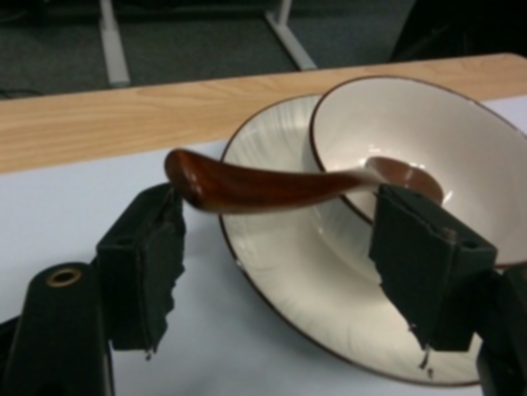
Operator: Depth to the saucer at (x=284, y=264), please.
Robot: approximately 186 mm
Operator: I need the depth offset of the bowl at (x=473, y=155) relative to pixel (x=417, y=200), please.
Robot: approximately 100 mm
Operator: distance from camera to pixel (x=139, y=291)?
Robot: approximately 70 mm
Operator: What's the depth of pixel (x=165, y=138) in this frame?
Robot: approximately 267 mm
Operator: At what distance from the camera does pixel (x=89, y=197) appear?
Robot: approximately 200 mm
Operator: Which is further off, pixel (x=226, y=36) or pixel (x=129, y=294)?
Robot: pixel (x=226, y=36)
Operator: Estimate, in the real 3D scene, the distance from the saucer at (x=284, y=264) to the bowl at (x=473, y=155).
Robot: approximately 115 mm
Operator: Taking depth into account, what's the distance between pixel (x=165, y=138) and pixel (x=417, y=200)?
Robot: approximately 214 mm
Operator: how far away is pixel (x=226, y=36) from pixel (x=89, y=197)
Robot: approximately 1539 mm
